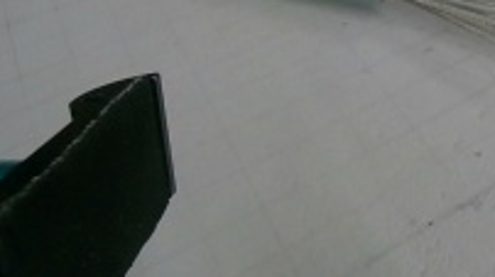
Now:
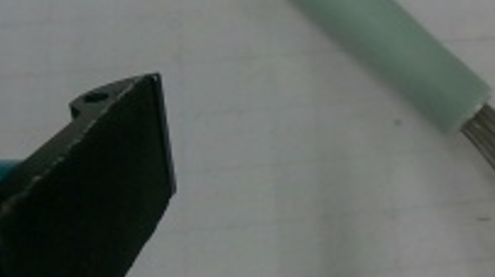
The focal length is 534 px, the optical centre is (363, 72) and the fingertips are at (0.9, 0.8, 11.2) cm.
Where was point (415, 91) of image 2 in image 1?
out of view
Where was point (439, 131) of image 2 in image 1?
[374, 14]
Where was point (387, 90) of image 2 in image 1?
[328, 11]
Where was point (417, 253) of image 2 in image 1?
[397, 83]
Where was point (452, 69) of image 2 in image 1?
out of view
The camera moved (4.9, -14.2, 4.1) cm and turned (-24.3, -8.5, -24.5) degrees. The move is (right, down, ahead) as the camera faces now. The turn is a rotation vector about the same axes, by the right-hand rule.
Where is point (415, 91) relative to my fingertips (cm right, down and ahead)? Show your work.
Same point in image 1: out of view, so can't triangulate
Depth ≈ 17.9 cm
Right of the camera = (x - centre x) * depth / focal length = (415 - 363) * 17.9 / 534 = 1.7 cm
Down from the camera = (y - centre y) * depth / focal length = (91 - 72) * 17.9 / 534 = 0.6 cm
Offset = (right, down, depth) - fingertips = (1.7, 0.6, 17.9) - (0.9, 0.8, 11.2) = (0.8, -0.2, 6.7) cm
Would the fingertips close on that exact spot? no
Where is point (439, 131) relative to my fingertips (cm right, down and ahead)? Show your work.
Same point in image 1: (374, 14)
Lens distortion: small
Corrected for the turn = (374, 14) rotated by (24.3, 8.5, 24.5) degrees = (541, -208)
Parallax in y = -208 - 131 = -339 px
Pixels from centre = -208 - 72 = -280 px
Depth = (focal length * move down - pixels from centre * move ahead) / parallax = (534 * (-14.2) - (-280) * 4.1) / (-339) = (-7582.8 - (-1148)) / (-339) = -6434.8 / (-339) = 19.0 cm
Right of the camera = (x - centre x) * depth / focal length = (439 - 363) * 19.0 / 534 = 2.7 cm
Down from the camera = (y - centre y) * depth / focal length = (131 - 72) * 19.0 / 534 = 2.1 cm
Offset = (right, down, depth) - fingertips = (2.7, 2.1, 19.0) - (0.9, 0.8, 11.2) = (1.8, 1.3, 7.8) cm
Would the fingertips close on that exact spot? no
